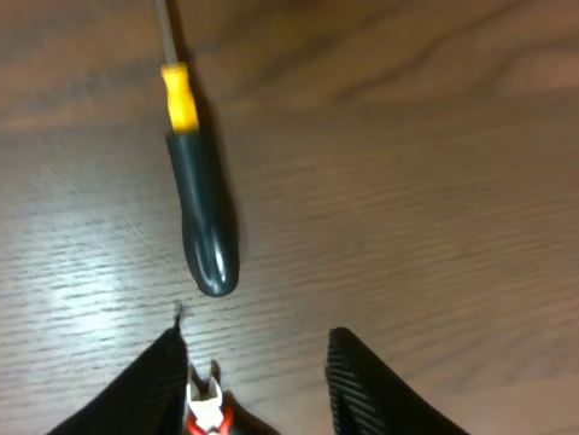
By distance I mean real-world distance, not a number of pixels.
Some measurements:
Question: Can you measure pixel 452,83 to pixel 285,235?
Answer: 10.4 cm

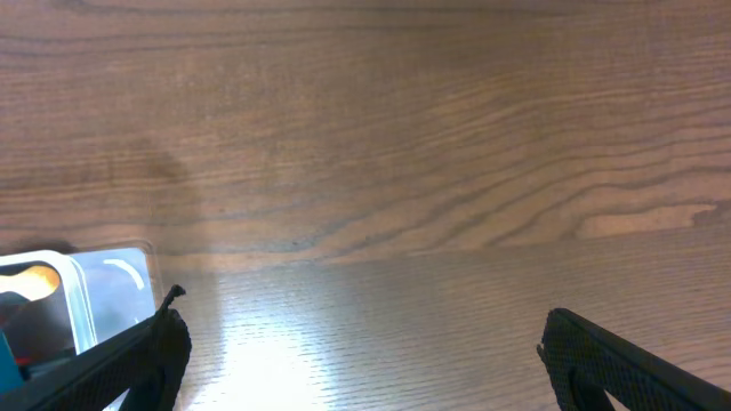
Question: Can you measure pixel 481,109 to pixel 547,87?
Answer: 6.0 cm

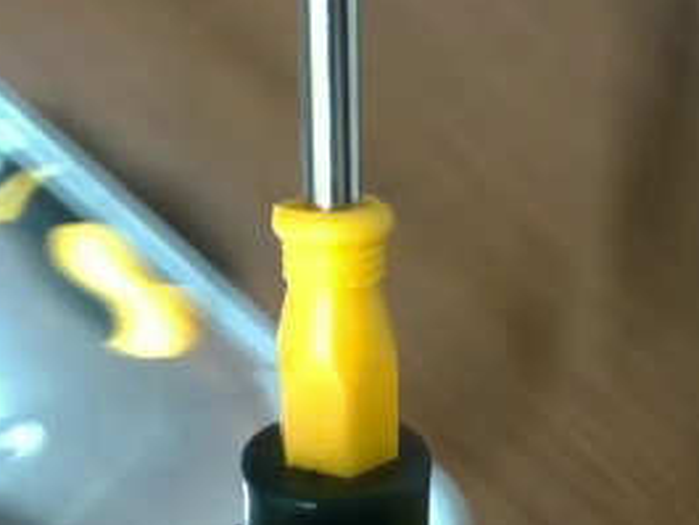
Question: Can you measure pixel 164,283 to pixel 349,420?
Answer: 21.2 cm

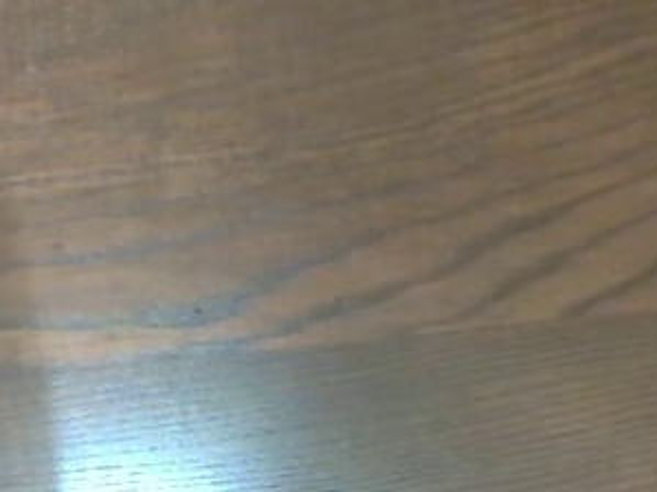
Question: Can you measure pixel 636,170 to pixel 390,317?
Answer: 12.8 cm

